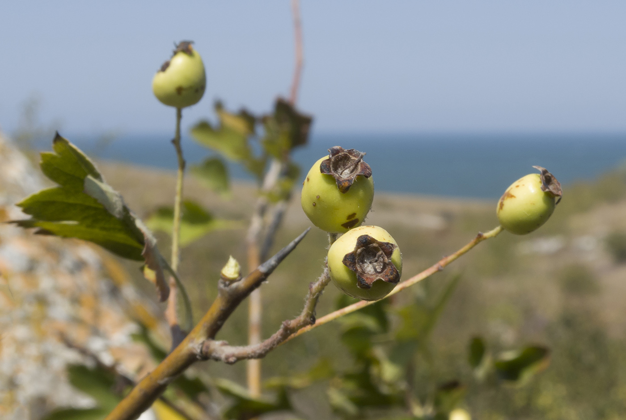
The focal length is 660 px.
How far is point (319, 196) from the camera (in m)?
0.099
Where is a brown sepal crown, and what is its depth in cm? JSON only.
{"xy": [372, 261], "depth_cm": 9.2}
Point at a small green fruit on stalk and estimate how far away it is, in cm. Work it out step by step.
Position in the image: (338, 191)
Opposite edges: (326, 231), (350, 149)
Apparent span = √((350 − 326)² + (231 − 149)²) = 85 px
Physical span ≈ 1.3 cm
Distance = focal length × physical span / apparent span = 660 × 1.3 / 85 = 10.1 cm
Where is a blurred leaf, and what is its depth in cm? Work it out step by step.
Position in the image: (88, 210)
Opposite edges: (40, 166), (168, 288)
Apparent span = √((168 − 40)² + (288 − 166)²) = 177 px
Physical span ≈ 3.2 cm
Distance = focal length × physical span / apparent span = 660 × 3.2 / 177 = 11.9 cm
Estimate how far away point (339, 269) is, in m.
0.092
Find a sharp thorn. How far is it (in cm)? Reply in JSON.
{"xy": [281, 255], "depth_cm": 9.7}
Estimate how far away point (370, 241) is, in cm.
9.2
